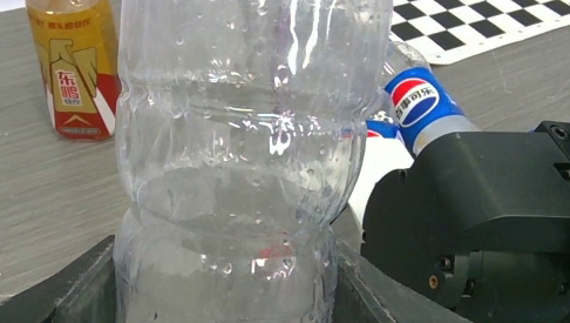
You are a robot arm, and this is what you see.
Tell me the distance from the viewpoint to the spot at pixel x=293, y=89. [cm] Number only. 10
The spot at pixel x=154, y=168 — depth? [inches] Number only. 4
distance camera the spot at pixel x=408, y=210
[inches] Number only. 7
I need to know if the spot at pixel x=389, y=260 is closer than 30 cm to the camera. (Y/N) Y
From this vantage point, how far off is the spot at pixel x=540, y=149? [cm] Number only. 17
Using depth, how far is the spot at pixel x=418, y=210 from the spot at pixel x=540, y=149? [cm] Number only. 4
